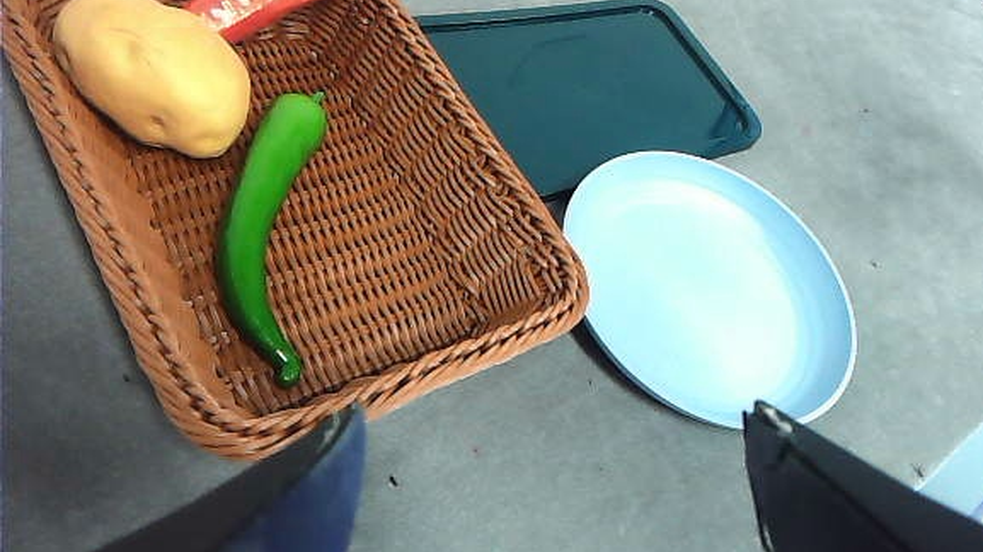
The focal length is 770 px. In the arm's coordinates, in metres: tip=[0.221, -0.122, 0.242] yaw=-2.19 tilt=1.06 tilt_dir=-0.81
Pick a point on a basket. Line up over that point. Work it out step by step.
Basket: at (428, 358)
Where the gripper would land: below the image
Gap right in the image ~ -0.002 m
Gap up in the image ~ 0.116 m
Image right, in the arm's axes = (cos(yaw), sin(yaw)) = (cos(-2.19), sin(-2.19)) = (-0.580, -0.814)
Image up, in the arm's axes = (-sin(yaw), cos(yaw)) = (0.814, -0.580)
Move = gap right * image right + gap up * image up = -0.002 * (-0.580, -0.814) + 0.116 * (0.814, -0.580) = (0.096, -0.066) m
New position = tip + move = (0.221, -0.122) + (0.096, -0.066) = (0.317, -0.188) m
Distance to move = sqrt(0.096**2 + (-0.066)**2) = 0.116 m
Lined up to begin with (within 0.02 m)? 0.116 >= 0.02, so no
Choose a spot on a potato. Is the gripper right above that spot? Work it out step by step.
Potato: at (152, 72)
Where the gripper would land: below the image
Gap right in the image ~ -0.143 m
Gap up in the image ~ 0.230 m
Image right, in the arm's axes = (cos(yaw), sin(yaw)) = (cos(-2.19), sin(-2.19)) = (-0.580, -0.814)
Image up, in the arm's axes = (-sin(yaw), cos(yaw)) = (0.814, -0.580)
Move = gap right * image right + gap up * image up = -0.143 * (-0.580, -0.814) + 0.230 * (0.814, -0.580) = (0.270, -0.017) m
New position = tip + move = (0.221, -0.122) + (0.270, -0.017) = (0.491, -0.139) m
Distance to move = sqrt(0.270**2 + (-0.017)**2) = 0.271 m
Lined up (within 0.02 m)? 0.271 >= 0.02, so no
